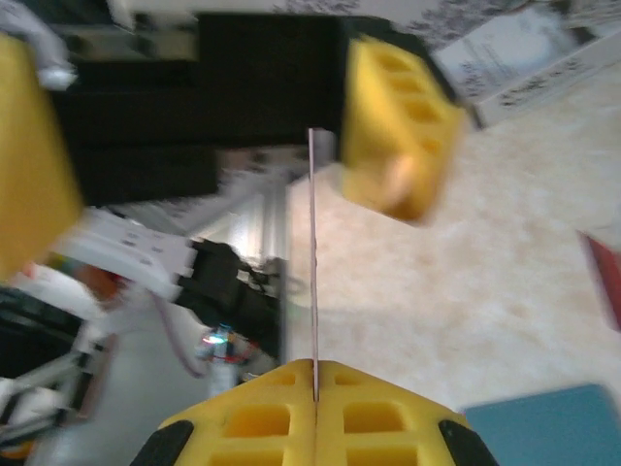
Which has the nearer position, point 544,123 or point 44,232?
point 44,232

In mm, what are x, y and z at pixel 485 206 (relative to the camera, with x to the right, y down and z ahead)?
(199, -35, 431)

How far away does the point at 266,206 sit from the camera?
70.4cm

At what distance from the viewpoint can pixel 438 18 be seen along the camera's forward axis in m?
0.561

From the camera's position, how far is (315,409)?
67mm

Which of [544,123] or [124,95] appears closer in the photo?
[124,95]

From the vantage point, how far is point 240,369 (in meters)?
0.501

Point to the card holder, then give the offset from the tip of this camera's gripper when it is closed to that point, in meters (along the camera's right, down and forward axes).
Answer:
[553,423], offset (0.180, 0.103, 0.187)

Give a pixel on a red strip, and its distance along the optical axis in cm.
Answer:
[606,277], 31.8 cm

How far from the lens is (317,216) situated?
602 millimetres

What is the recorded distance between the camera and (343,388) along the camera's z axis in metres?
0.075

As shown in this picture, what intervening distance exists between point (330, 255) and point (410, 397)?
1.518 feet

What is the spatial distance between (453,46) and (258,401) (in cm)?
63.8

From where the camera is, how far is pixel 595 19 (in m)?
0.437

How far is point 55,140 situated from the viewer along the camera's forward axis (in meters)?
0.118

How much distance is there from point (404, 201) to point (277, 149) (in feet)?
0.241

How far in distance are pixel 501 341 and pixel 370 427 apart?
1.045 feet

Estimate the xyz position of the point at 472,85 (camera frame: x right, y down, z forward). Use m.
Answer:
(0.212, -0.199, 0.499)

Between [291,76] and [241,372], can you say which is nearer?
[291,76]
